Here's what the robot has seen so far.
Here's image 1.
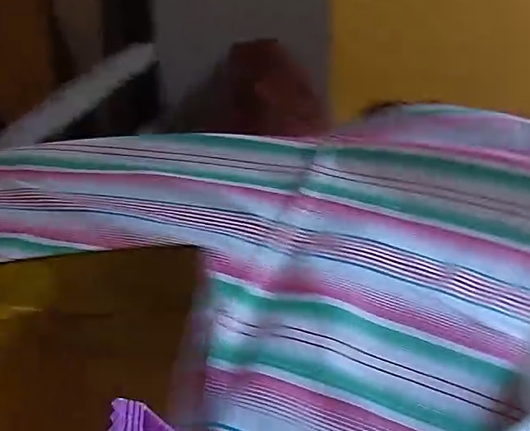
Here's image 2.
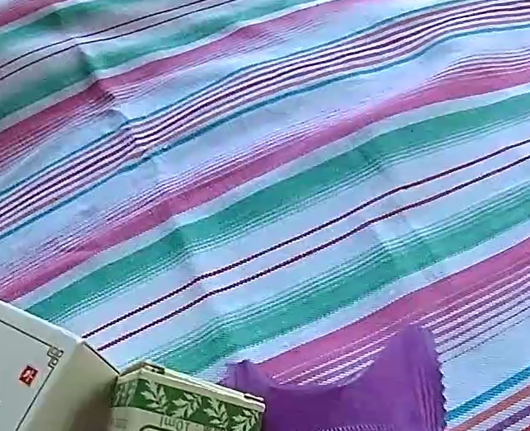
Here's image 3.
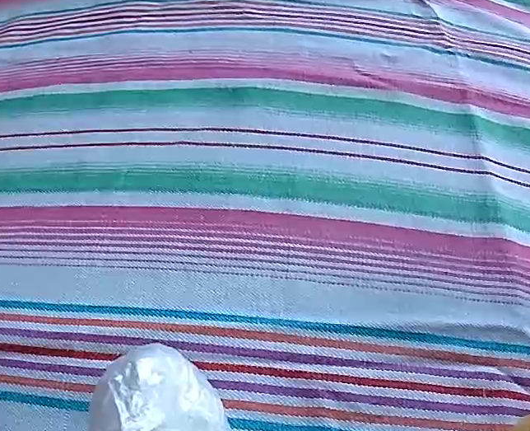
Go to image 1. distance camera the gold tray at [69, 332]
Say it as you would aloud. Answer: Thirty-two centimetres.
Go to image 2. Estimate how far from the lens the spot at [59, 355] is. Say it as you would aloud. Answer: Eleven centimetres.
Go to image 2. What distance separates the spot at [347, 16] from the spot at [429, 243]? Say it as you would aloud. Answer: Fifteen centimetres.
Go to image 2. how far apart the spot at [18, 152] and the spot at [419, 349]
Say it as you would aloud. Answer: Twenty-two centimetres.
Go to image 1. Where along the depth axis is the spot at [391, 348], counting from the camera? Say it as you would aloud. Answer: Twenty-nine centimetres.
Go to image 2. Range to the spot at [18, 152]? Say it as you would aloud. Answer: Twenty-four centimetres.
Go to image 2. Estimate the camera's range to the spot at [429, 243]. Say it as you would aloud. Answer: Seventeen centimetres.
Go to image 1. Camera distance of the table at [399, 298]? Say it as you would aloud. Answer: Thirty-two centimetres.
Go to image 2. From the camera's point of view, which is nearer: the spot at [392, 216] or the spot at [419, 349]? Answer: The spot at [419, 349].
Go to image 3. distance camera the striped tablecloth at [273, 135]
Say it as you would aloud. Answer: Nineteen centimetres.
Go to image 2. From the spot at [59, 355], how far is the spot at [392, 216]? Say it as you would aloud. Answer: Twelve centimetres.
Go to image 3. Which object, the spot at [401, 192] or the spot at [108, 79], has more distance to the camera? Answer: The spot at [108, 79].
